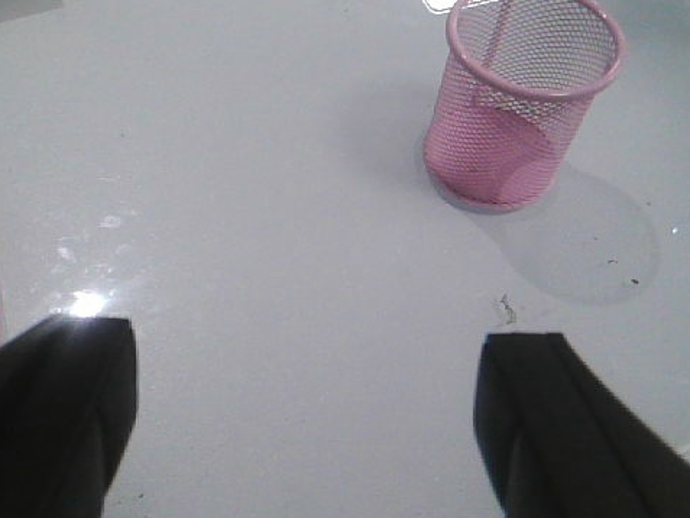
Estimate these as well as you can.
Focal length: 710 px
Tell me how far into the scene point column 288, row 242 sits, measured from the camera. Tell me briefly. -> Approximately 39.3 cm.
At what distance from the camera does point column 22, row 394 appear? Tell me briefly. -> Its depth is about 8.9 cm.
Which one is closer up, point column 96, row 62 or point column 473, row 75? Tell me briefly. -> The closer one is point column 473, row 75.
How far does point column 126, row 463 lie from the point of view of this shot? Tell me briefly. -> Close to 32.4 cm.
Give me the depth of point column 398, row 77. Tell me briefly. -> Approximately 46.9 cm.
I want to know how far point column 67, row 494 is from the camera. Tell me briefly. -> Around 8.0 cm.
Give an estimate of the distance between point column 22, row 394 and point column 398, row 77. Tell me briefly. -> approx 41.1 cm
